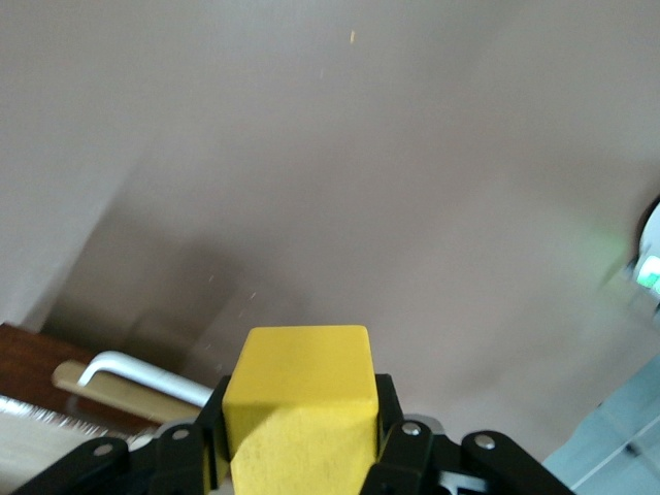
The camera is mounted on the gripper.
Prompt: Tell me the distance from the camera to the point at column 583, row 225. Use millimeters. Answer in JSON.
Response: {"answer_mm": 529}

Prompt: ok so the point at column 226, row 398 and the point at column 93, row 30, which one is further away from the camera in this shot
Answer in JSON.
Response: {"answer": "point at column 93, row 30"}

Prompt: Does the gap between the lens and the point at column 539, row 96 exceed 200 mm? Answer in JSON.
Response: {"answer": true}

Prompt: What distance is the point at column 23, row 62 from the camera at? Use millimeters. Answer in JSON.
Response: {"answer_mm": 363}

